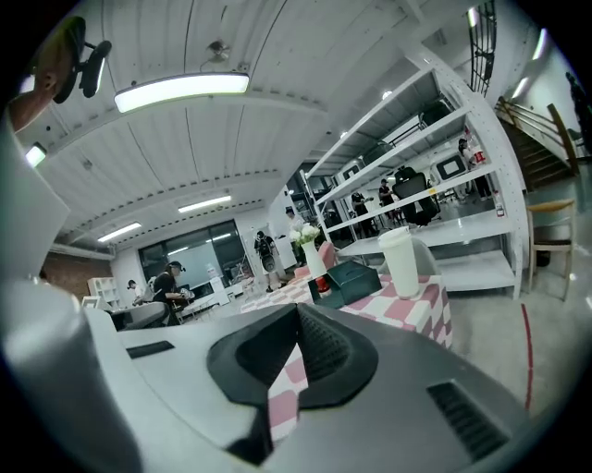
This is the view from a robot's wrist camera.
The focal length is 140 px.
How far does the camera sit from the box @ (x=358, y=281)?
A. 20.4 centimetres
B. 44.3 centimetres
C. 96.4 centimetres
B
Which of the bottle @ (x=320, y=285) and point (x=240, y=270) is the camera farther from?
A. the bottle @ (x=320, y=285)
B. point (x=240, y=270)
B
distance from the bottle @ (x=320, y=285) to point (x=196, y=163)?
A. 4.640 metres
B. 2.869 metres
B
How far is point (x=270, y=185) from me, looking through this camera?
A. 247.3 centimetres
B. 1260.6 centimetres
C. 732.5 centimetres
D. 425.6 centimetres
D
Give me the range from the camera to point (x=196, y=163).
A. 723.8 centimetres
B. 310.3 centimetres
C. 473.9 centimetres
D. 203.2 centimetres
D
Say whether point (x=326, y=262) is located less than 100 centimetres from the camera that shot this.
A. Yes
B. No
B
